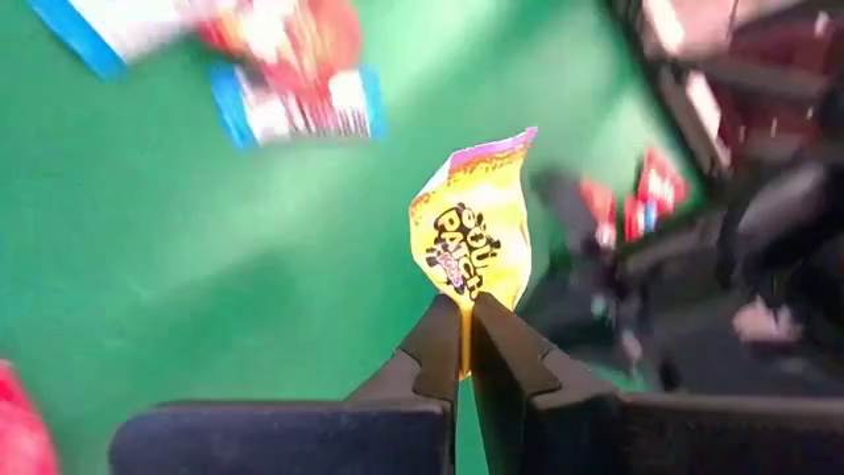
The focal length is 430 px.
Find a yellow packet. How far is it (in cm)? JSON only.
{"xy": [478, 238], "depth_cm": 10.3}
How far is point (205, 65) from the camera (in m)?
0.21
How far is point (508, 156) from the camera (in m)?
0.10
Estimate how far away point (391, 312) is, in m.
0.26
